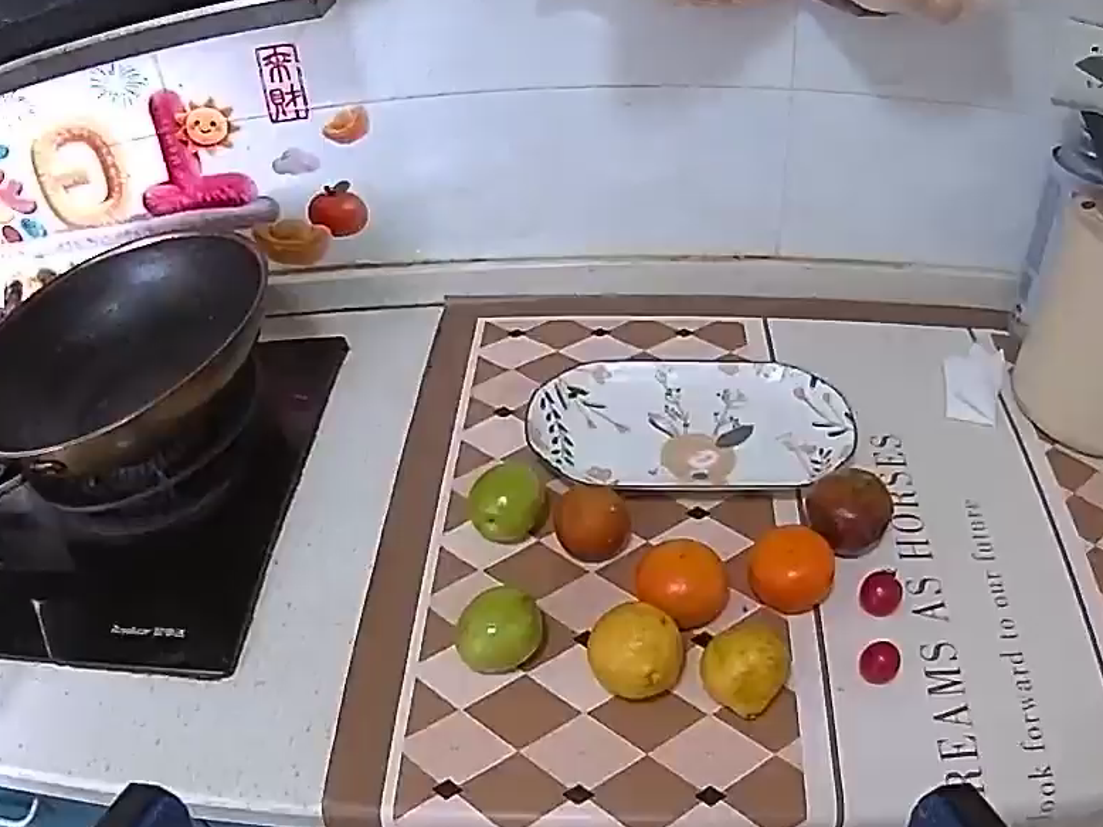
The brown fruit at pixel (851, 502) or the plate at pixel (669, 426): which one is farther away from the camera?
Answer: The plate.
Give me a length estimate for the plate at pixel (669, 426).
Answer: 0.281 meters.
